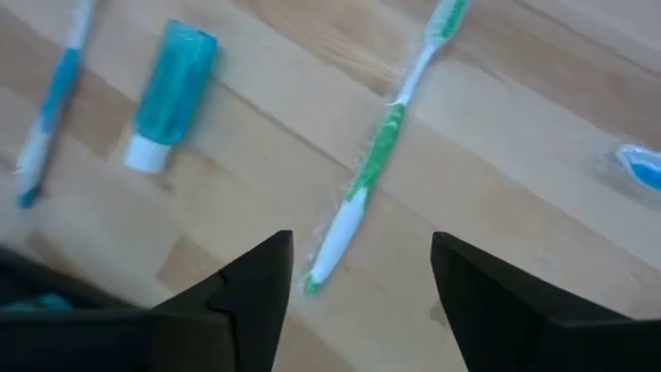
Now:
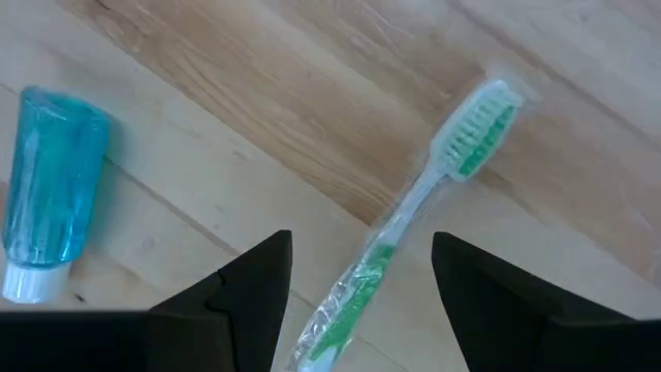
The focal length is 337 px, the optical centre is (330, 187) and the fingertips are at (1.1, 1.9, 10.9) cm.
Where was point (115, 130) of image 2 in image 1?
[221, 56]
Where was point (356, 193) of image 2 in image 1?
[375, 76]
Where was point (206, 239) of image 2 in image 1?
[272, 125]
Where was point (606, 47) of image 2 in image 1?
out of view
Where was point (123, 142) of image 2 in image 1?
[225, 63]
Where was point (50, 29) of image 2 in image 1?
out of view
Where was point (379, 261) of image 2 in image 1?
[393, 115]
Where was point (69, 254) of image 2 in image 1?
[173, 138]
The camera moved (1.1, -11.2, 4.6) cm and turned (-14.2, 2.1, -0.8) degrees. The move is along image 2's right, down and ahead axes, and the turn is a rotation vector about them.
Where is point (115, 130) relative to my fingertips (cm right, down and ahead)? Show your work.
Same point in image 1: (221, 56)
Lens distortion: small
Without the rotation = (221, 56) rotated by (14.2, -2.1, 0.8) degrees = (193, -58)
Disparity in y = -58 - 130 = -188 px
Pixels from centre = -58 - 187 = -245 px
Depth = (focal length * move down - pixels from centre * move ahead) / disparity = (337 * (-11.2) - (-245) * 4.6) / (-188) = (-3774.4 - (-1127)) / (-188) = -2647.4 / (-188) = 14.1 cm
Right of the camera ~ -9.2 cm
Down from the camera ~ -2.4 cm
Offset = (right, down, depth) - fingertips = (-9.2, -2.4, 14.1) - (1.1, 1.9, 10.9) = (-10.3, -4.3, 3.2) cm
If I closed now, would that point be between the fingertips? no
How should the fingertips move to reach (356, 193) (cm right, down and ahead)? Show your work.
Same point in image 1: (375, 76)
Lens distortion: small
Without the rotation = (375, 76) rotated by (14.2, -2.1, 0.8) degrees = (370, -26)
Disparity in y = -26 - 193 = -219 px
Pixels from centre = -26 - 187 = -213 px
Depth = (focal length * move down - pixels from centre * move ahead) / disparity = (337 * (-11.2) - (-213) * 4.6) / (-219) = (-3774.4 - (-979.8)) / (-219) = -2794.6 / (-219) = 12.8 cm
Right of the camera = (x - centre x) * depth / focal length = (356 - 330) * 12.8 / 337 = 1.0 cm
Down from the camera = (y - centre y) * depth / focal length = (193 - 187) * 12.8 / 337 = 0.2 cm
Offset = (right, down, depth) - fingertips = (1.0, 0.2, 12.8) - (1.1, 1.9, 10.9) = (-0.1, -1.7, 1.9) cm
If I closed now, would that point be between the fingertips? no
